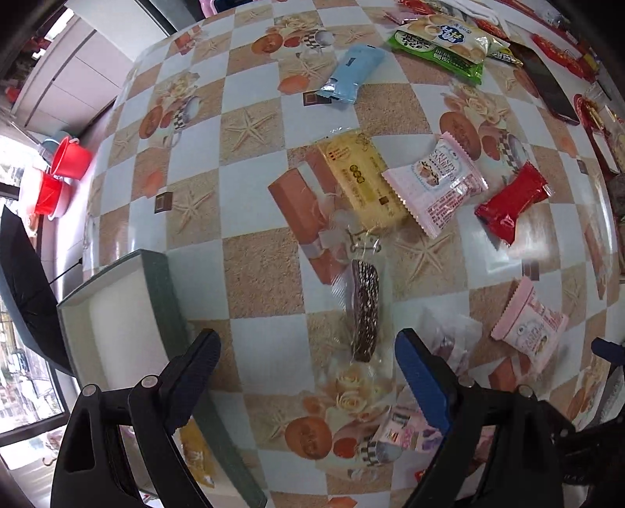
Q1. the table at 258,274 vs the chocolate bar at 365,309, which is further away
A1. The table.

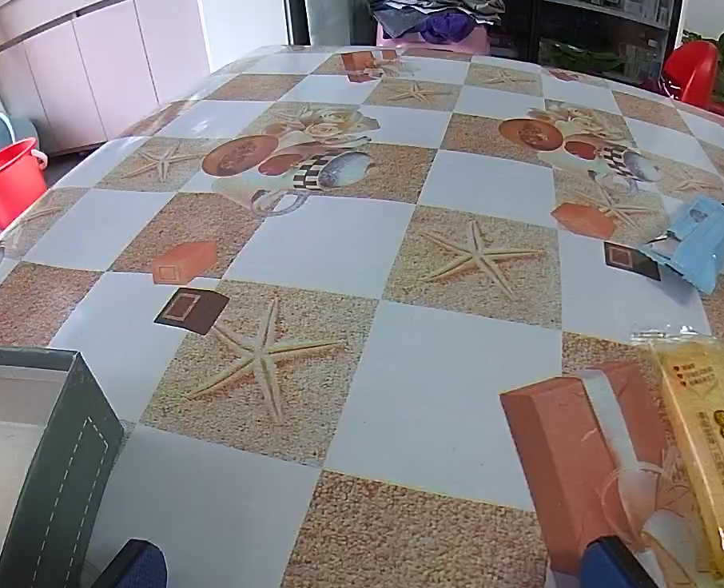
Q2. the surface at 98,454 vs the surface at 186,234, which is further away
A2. The surface at 186,234.

